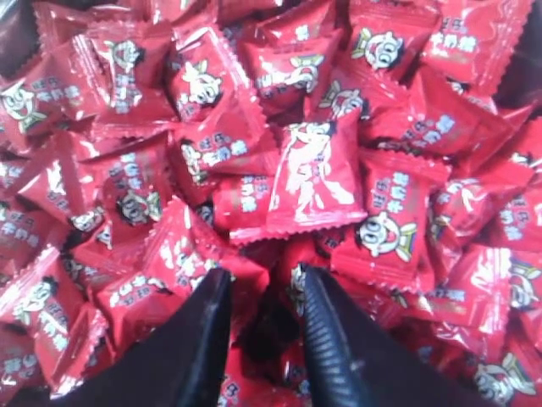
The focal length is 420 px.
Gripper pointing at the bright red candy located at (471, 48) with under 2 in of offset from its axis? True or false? False.
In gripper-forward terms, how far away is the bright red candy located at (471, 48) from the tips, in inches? 1.2 in.
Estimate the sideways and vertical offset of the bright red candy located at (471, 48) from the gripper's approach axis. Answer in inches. 2.4 in to the right, 2.6 in up.
